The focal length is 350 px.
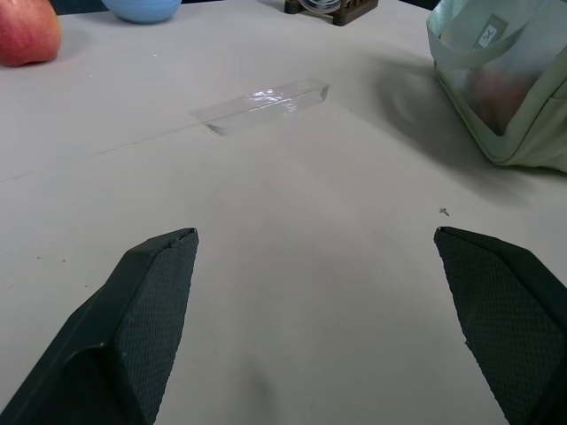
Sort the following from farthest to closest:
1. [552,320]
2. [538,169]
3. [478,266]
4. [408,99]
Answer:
[408,99] → [538,169] → [478,266] → [552,320]

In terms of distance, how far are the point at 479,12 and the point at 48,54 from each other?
1.454ft

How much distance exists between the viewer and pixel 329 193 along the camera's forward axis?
254 millimetres

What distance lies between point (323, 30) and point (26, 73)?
419 millimetres

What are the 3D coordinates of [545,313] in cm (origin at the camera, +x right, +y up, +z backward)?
(4.6, -1.8, -6.1)

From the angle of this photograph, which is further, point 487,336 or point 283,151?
point 283,151

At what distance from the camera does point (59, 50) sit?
41.5cm

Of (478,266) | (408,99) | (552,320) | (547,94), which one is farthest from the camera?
(408,99)

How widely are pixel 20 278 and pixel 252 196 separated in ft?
0.465

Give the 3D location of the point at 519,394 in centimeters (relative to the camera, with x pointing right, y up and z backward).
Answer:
(4.5, -3.5, -6.7)

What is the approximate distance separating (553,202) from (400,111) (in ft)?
0.537

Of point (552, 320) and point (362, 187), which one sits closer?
point (552, 320)

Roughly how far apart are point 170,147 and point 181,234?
8.31 inches

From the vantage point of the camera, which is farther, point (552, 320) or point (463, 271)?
point (463, 271)

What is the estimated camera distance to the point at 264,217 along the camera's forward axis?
22.9cm

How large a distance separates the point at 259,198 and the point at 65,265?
123 mm

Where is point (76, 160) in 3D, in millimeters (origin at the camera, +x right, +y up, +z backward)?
(-160, 41, -267)

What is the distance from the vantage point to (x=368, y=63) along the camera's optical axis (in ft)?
1.510

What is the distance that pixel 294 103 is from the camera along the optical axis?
1.177 ft

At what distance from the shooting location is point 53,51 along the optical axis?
38.5 centimetres

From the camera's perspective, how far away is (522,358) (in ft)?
0.217

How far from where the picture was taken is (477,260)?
0.272 ft

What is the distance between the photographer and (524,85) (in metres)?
0.257
